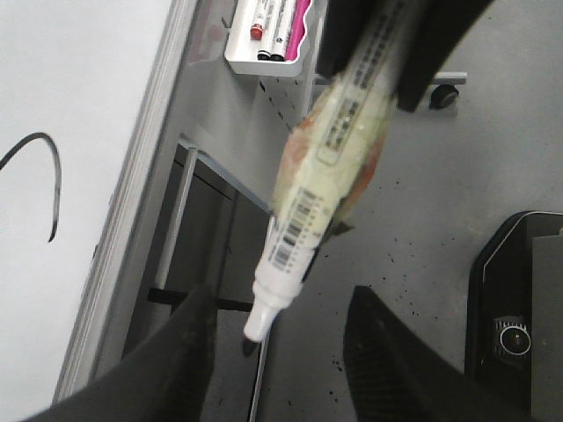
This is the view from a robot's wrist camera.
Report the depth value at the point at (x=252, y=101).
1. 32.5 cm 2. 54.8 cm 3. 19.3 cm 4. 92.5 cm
2
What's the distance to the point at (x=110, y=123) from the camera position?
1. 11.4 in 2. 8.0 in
1
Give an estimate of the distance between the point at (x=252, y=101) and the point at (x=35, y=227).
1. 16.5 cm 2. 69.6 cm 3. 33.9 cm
3
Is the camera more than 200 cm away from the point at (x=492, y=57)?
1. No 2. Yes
1
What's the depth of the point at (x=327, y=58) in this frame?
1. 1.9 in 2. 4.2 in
2
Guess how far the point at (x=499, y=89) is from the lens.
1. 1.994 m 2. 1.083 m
2
